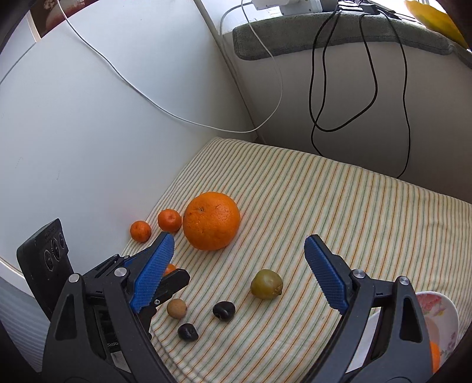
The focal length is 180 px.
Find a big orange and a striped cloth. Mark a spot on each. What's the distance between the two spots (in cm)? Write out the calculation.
Big orange: at (212, 218), depth: about 19.7 cm
Striped cloth: at (391, 228), depth: about 14.9 cm
Offset in the image plane: about 20.5 cm
Depth offset = 19.7 - 14.9 = 4.8 cm
Total distance = sqrt(offset in the image plane^2 + depth offset^2) = sqrt(20.5^2 + 4.8^2) = 21.1 cm
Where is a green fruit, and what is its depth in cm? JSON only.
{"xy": [268, 283], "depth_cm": 15.4}
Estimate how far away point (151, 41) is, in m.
0.214
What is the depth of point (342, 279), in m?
0.064
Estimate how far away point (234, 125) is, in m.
0.436
